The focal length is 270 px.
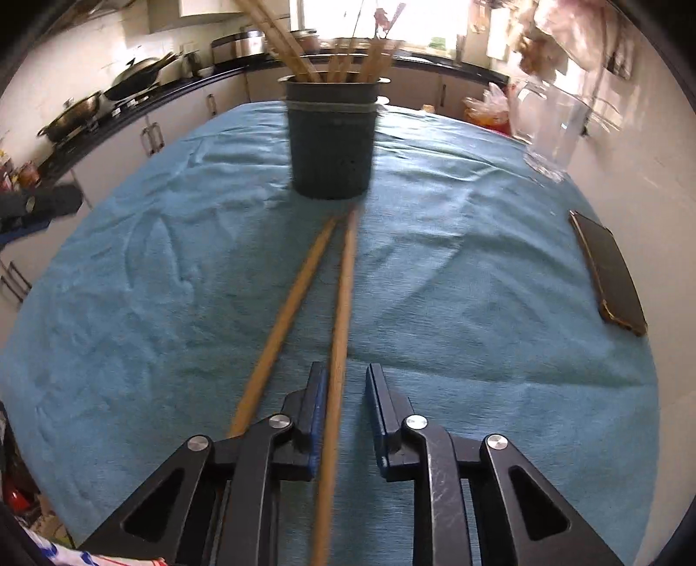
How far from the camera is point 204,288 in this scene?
160 mm

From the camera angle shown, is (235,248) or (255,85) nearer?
(235,248)

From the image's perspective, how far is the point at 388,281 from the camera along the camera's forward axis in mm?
164

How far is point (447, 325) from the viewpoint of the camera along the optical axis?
0.15 meters

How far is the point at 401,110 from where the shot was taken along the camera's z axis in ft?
1.31

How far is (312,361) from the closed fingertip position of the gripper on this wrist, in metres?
0.02

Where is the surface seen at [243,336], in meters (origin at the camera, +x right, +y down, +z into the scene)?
(-0.056, 0.020, 0.141)

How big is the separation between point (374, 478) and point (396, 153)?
0.31 metres

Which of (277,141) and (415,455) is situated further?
(277,141)

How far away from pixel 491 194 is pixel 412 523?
11.26 inches

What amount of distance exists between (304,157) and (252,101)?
63.03 inches

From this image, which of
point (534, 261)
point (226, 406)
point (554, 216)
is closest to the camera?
point (226, 406)

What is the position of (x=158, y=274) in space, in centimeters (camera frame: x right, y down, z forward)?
(-14.1, -2.0, 16.7)

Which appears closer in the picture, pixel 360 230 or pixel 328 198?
pixel 360 230

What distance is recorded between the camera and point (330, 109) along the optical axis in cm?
14.6

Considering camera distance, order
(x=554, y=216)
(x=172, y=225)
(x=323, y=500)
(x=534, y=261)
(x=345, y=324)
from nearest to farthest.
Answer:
(x=323, y=500)
(x=345, y=324)
(x=534, y=261)
(x=172, y=225)
(x=554, y=216)

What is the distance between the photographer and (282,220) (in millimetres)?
197

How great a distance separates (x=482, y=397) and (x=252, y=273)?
0.512 ft

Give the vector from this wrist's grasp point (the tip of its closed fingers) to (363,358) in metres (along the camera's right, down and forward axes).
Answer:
(0.009, -0.007, 0.006)

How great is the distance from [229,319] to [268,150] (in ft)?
0.78

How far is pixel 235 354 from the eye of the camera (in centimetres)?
13.5

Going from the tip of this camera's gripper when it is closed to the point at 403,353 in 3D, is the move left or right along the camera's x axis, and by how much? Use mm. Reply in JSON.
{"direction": "right", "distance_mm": 31}

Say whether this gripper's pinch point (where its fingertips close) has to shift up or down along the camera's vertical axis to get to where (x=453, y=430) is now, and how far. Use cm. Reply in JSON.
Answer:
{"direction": "down", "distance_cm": 2.7}

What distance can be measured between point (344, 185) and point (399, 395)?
17.0 centimetres

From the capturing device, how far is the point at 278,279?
16.4 cm

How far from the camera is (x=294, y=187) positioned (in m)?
0.22

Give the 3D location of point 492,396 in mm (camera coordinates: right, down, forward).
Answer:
(80, 51, 120)
